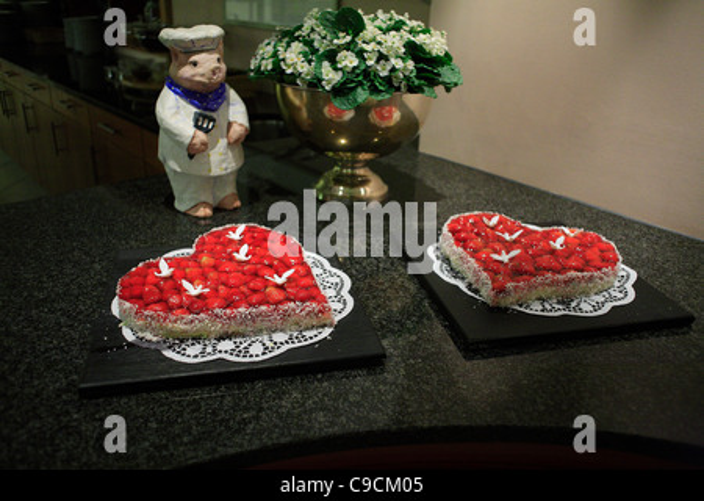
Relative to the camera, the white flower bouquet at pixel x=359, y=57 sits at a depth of 4.6 feet.
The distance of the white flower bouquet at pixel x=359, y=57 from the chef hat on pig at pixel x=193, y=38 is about 1.0 feet.
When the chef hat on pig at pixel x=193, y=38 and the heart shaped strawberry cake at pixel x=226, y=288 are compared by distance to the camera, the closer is the heart shaped strawberry cake.
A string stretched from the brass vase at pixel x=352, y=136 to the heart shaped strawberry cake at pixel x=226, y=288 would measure 1.6 feet.
